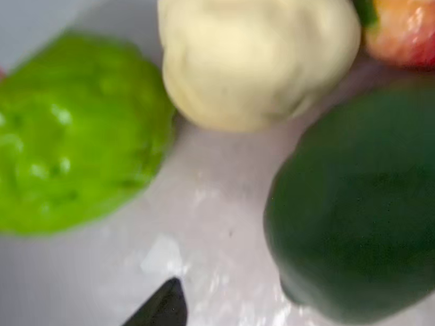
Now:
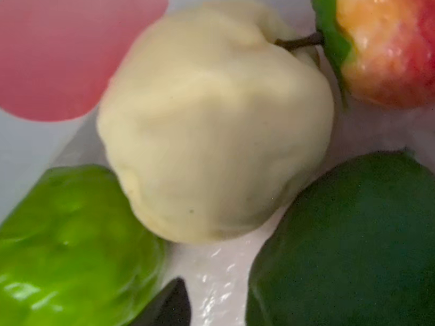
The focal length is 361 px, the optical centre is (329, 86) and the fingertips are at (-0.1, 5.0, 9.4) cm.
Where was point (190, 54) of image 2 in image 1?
out of view
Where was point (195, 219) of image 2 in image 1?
[224, 99]
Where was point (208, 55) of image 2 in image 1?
out of view
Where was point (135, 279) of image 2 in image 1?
[150, 144]
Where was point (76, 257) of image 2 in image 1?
[111, 104]
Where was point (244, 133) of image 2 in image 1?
[289, 39]
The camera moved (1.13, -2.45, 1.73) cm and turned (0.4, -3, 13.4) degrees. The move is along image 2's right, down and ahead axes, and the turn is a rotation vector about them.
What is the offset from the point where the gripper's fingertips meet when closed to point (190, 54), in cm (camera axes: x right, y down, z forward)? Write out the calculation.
Same point in image 1: out of view, so can't triangulate
Estimated depth ≈ 9.2 cm
Right of the camera = (x - centre x) × depth / focal length = (190 - 329) × 9.2 / 361 = -3.5 cm
Down from the camera = (y - centre y) × depth / focal length = (54 - 86) × 9.2 / 361 = -0.8 cm
From the fingertips = (right, down, depth) - fingertips = (-3.5, -0.8, 9.2) - (-0.1, 5.0, 9.4) = (-3.4, -5.8, -0.2) cm
If I closed now, would that point be between the fingertips? no
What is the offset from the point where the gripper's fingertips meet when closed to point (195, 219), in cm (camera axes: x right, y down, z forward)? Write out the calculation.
Same point in image 1: (224, 99)
Lens distortion: small
Without the rotation = (224, 99) rotated by (-0.4, 3, -13.4) degrees = (250, 123)
Parallax in y = 123 - 219 = -96 px
Pixels from centre = 123 - 86 = 37 px
Depth = (focal length × move down - pixels from centre × move ahead) / parallax = (361 × (-2.45) - 37 × 1.73) / (-96) = (-884.45 - 64.01) / (-96) = -948.46 / (-96) = 9.9 cm
Right of the camera ≈ -3.7 cm
Down from the camera ≈ 3.4 cm
From the fingertips = (right, down, depth) - fingertips = (-3.7, 3.4, 9.9) - (-0.1, 5.0, 9.4) = (-3.6, -1.6, 0.5) cm
If I closed now, would that point be between the fingertips? maybe
